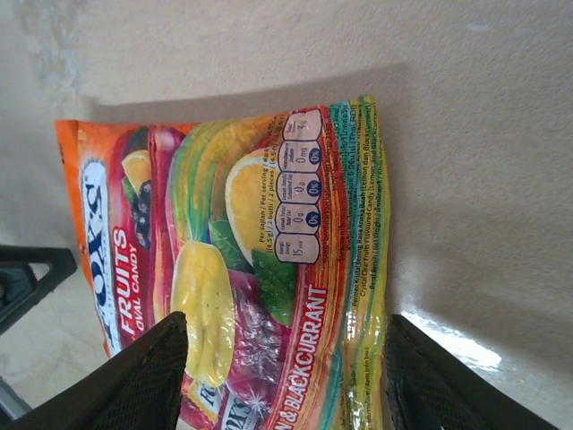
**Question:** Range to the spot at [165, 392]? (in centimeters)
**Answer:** 8.2 centimeters

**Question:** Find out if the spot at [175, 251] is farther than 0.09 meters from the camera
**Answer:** yep

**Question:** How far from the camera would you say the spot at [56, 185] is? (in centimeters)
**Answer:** 22.1 centimeters

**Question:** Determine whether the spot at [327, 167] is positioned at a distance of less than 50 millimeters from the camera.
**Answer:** nope

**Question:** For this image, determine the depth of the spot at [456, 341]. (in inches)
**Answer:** 4.0 inches

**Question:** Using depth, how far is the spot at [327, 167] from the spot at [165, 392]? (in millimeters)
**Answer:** 68 millimeters

